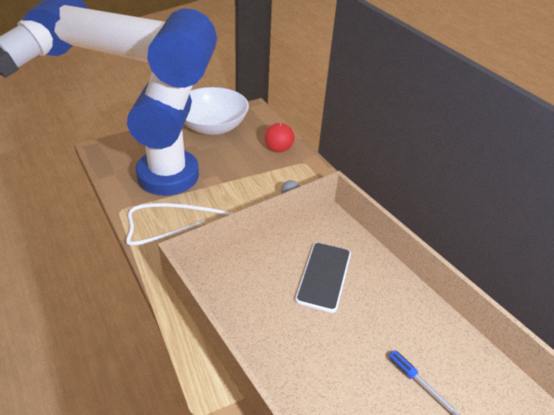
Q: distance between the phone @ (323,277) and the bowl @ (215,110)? approx 607 mm
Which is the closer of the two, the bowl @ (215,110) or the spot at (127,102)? Going with the bowl @ (215,110).
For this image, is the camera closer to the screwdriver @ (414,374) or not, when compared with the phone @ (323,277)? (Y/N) Y
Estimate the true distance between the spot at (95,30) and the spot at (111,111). Just about 1813 mm.
